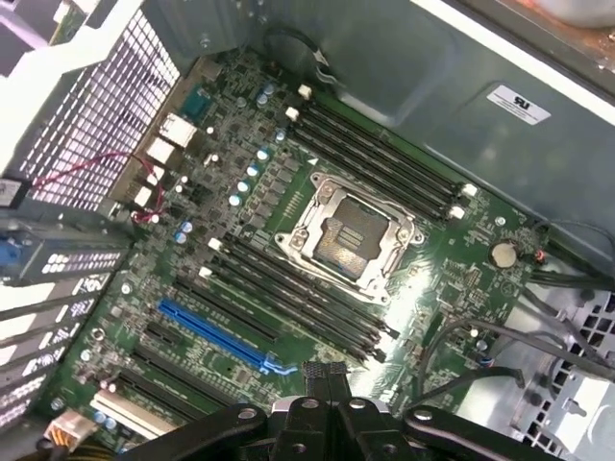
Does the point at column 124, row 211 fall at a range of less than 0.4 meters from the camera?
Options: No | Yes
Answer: Yes
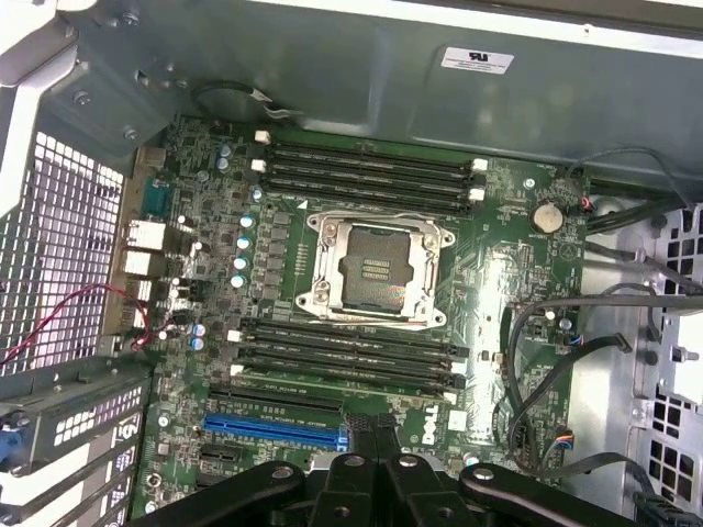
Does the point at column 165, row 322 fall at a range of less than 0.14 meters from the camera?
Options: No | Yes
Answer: No
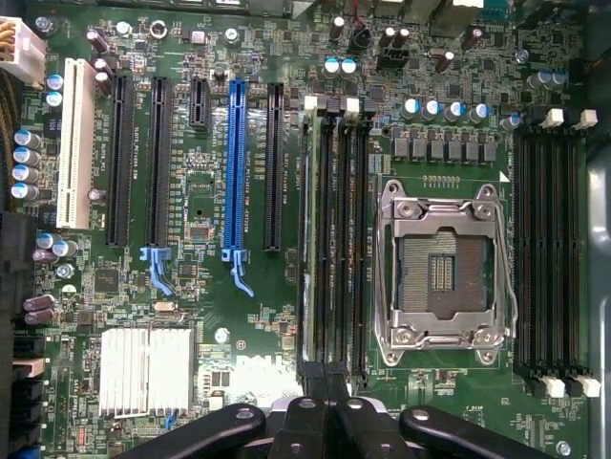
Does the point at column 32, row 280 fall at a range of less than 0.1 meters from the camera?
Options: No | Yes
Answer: No
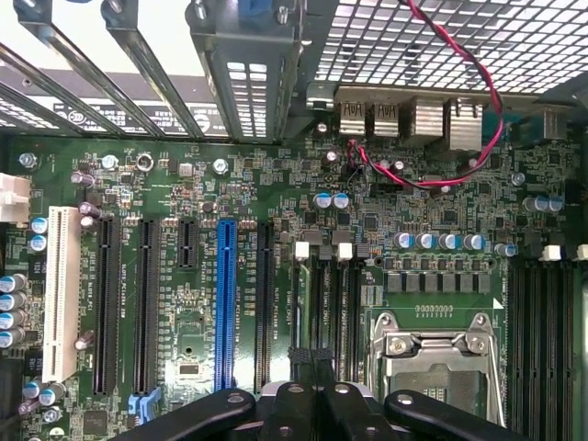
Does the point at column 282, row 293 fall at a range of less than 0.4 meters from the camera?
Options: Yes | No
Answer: Yes
